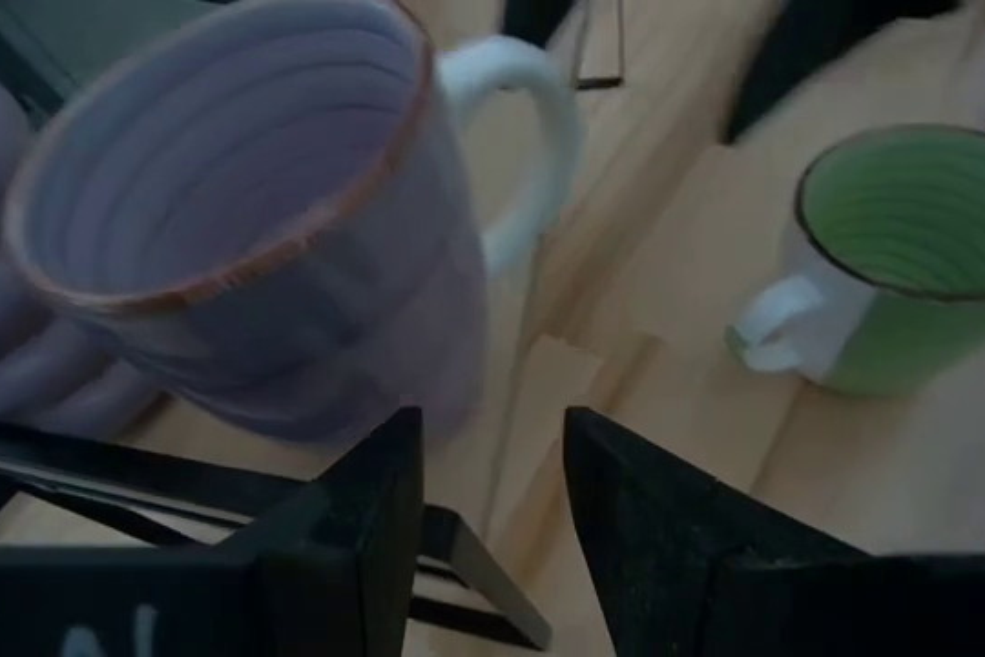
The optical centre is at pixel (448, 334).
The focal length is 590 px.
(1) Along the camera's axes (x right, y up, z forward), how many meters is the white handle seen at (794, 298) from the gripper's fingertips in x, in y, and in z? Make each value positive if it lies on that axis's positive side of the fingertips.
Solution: (0.126, 0.033, 0.121)
